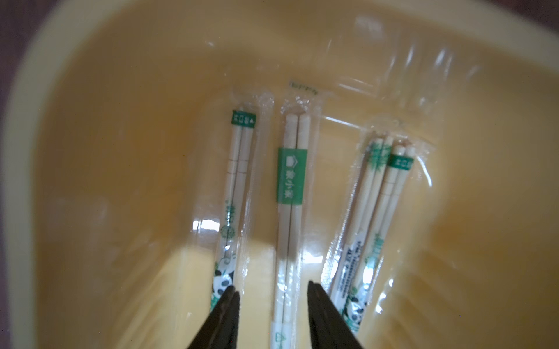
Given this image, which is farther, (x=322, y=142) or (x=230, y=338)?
(x=322, y=142)

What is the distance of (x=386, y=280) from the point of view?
12.4cm

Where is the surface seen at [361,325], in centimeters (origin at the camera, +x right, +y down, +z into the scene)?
(5.8, 9.4, 13.2)

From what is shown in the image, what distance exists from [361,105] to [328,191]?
43 millimetres

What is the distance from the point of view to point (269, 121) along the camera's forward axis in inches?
3.79

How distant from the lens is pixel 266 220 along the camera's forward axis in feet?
0.35

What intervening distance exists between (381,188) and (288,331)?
0.10 metres

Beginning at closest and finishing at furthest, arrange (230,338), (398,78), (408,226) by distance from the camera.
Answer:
(230,338)
(398,78)
(408,226)

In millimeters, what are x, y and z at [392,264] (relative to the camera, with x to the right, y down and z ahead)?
(73, 51, 121)

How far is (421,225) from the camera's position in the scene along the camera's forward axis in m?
0.12

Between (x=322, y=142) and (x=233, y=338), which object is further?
(x=322, y=142)

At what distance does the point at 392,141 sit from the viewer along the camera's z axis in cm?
9.8

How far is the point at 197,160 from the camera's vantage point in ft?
0.33

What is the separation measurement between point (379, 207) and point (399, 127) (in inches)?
1.59

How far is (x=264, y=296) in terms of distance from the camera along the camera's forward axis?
0.390 ft

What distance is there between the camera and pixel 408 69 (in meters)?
0.08

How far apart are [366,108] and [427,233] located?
8.1 centimetres
